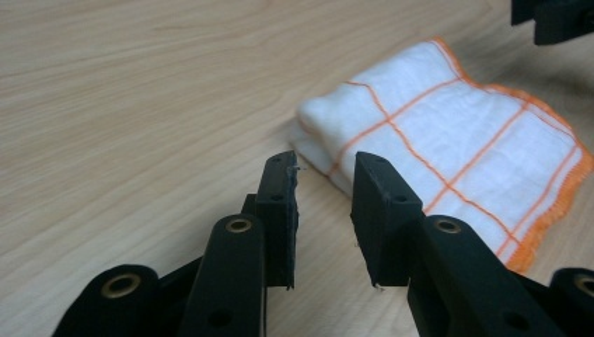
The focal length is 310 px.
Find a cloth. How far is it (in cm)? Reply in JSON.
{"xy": [492, 159], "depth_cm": 15.7}
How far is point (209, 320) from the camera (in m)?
0.05
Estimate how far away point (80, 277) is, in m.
0.12
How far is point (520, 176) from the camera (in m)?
0.15
